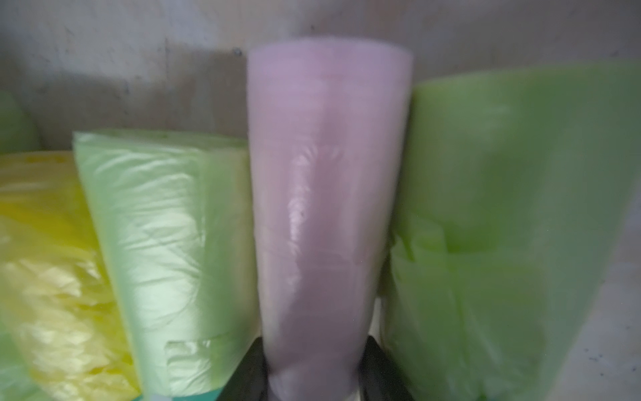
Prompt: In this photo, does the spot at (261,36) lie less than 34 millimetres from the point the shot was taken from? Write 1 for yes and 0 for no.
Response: 0

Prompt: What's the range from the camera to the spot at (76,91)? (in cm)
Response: 9.2

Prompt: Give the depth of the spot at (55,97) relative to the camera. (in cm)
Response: 9.4

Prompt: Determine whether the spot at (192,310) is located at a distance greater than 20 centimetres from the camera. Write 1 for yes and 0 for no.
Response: 0

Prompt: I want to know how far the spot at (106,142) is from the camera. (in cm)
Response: 5.9

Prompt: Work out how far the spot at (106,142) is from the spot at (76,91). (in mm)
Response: 62

